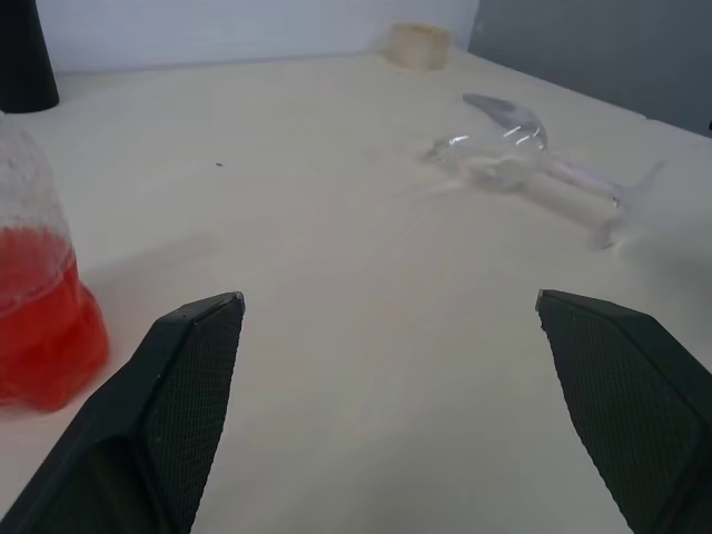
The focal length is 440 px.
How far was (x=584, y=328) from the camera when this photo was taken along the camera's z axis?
0.277ft

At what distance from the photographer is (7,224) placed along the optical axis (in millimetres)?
165

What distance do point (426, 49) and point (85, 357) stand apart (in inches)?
26.05

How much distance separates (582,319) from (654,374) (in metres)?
0.020

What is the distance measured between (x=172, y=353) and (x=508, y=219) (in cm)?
32.1

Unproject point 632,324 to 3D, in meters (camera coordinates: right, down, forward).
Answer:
(0.047, 0.010, 0.075)

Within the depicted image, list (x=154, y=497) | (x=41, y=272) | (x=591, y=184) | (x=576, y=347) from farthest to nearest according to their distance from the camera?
(x=591, y=184)
(x=41, y=272)
(x=576, y=347)
(x=154, y=497)

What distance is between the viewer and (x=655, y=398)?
0.065m

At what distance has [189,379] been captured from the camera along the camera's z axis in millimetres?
71

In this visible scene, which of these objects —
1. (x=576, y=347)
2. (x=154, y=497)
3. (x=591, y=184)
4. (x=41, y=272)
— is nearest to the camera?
(x=154, y=497)

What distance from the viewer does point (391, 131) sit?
456mm

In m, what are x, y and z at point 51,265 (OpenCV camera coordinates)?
(-0.117, -0.001, 0.165)

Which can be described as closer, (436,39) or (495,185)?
(495,185)

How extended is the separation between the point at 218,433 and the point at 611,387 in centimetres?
7.2

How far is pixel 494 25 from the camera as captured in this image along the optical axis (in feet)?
2.632

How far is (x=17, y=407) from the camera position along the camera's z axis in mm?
190

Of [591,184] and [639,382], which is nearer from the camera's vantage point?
[639,382]

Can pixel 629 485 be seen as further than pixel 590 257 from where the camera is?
No

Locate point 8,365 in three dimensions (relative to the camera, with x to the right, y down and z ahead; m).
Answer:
(-0.132, 0.037, 0.163)

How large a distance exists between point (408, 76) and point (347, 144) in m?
0.314

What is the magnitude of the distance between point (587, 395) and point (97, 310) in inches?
8.12

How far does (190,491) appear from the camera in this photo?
2.76 inches

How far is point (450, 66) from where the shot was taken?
29.51 inches
